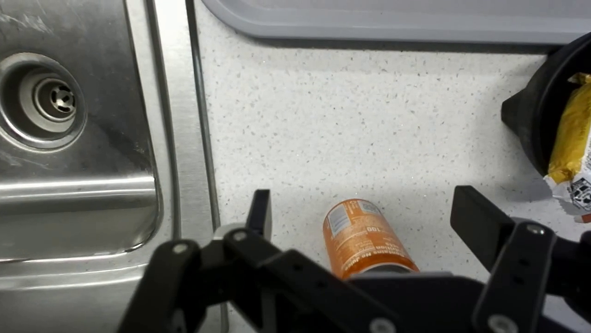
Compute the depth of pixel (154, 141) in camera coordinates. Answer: 28.2 centimeters
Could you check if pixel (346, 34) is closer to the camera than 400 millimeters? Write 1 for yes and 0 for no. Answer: 1
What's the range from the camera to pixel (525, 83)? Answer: 28.0 centimeters
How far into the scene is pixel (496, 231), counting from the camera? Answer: 12.3 centimeters
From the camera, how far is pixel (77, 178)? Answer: 39.9 centimeters
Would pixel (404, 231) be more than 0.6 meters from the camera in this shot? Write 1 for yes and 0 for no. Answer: 0
